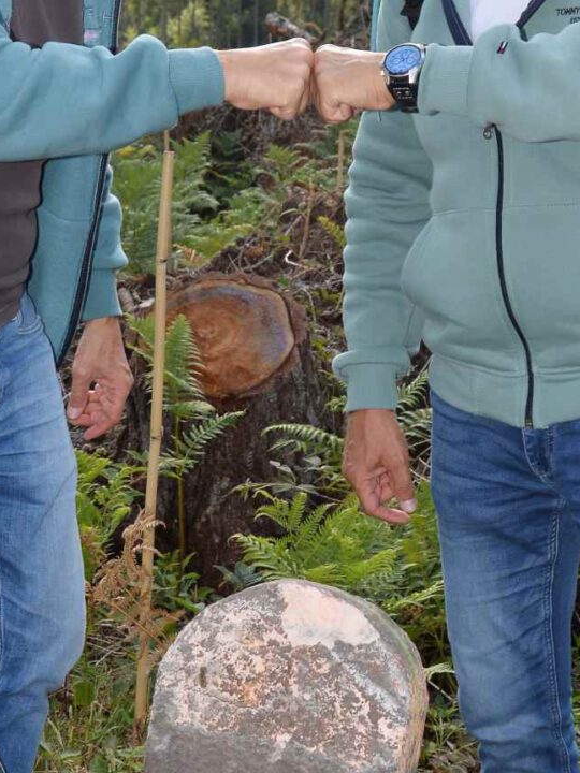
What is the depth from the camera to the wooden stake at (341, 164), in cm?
703.1
